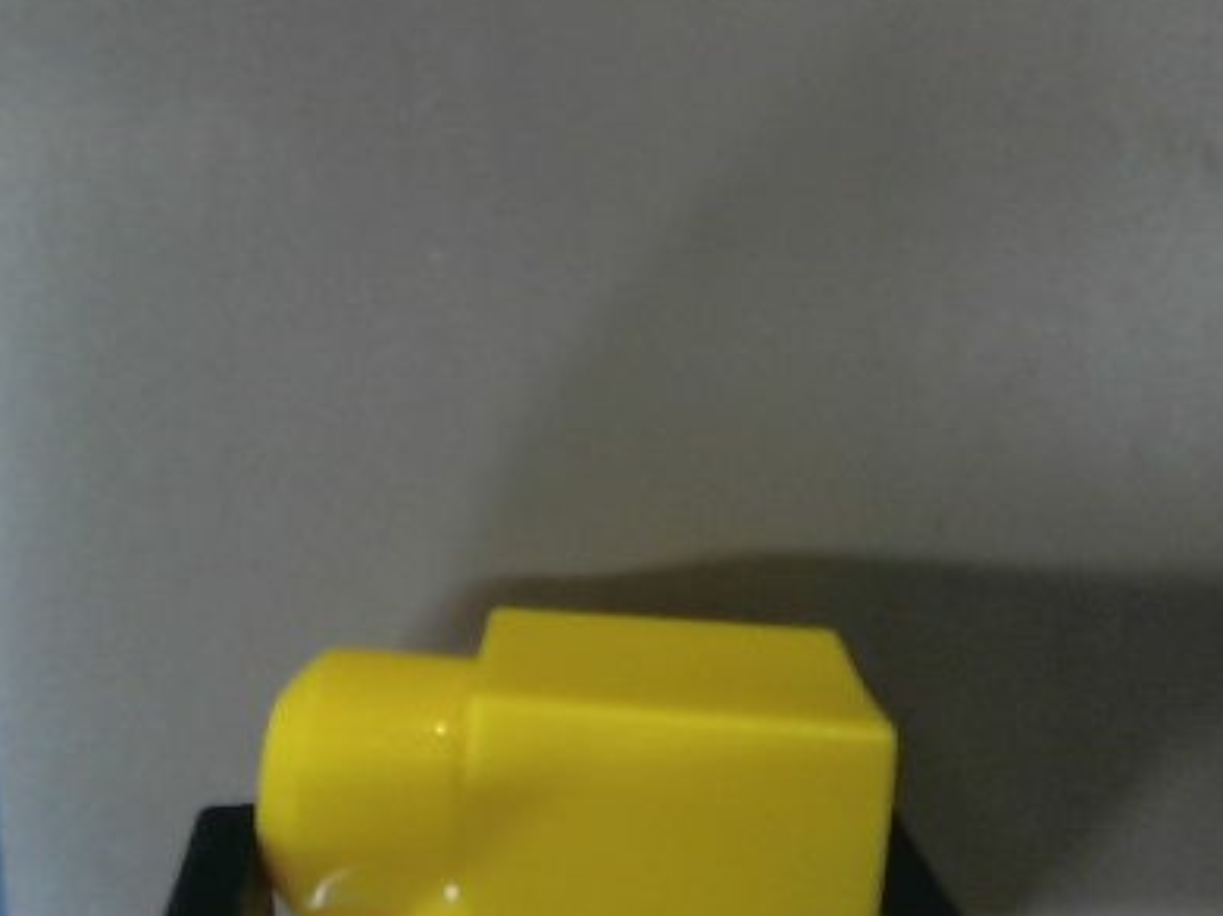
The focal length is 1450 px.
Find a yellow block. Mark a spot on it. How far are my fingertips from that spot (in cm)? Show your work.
Where the fingertips would meet: pixel (561, 879), depth ≈ 16.0 cm
Yellow block: pixel (633, 814), depth ≈ 13.2 cm
Forward = object depth - fingertip depth = 13.2 - 16.0 = -2.8 cm
Right of the fingertips ≈ 0.4 cm
Down from the fingertips ≈ -1.6 cm
Distance = √(forward² + right² + down²) = √((-2.8)² + 0.4² + (-1.6)²) = 3.2 cm
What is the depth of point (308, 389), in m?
0.170
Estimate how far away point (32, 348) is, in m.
0.173
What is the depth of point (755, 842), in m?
0.130
